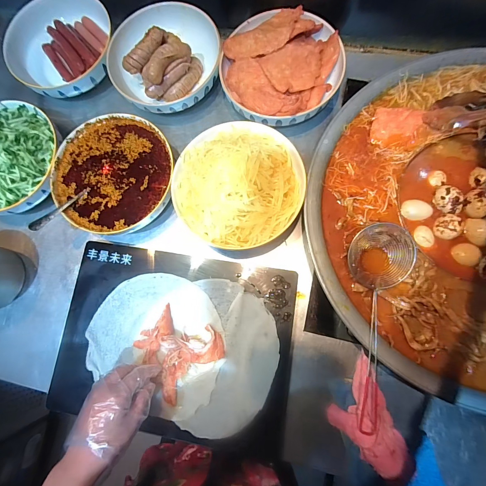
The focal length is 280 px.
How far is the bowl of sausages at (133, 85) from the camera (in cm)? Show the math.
Opposite edges: (106, 57), (220, 57)
True size ~ 22.6 cm
Size in the image = 220 - 106 = 114 px
Distance = focal length * true size / size in the image = 280 * 22.6 / 114 = 55.5 cm
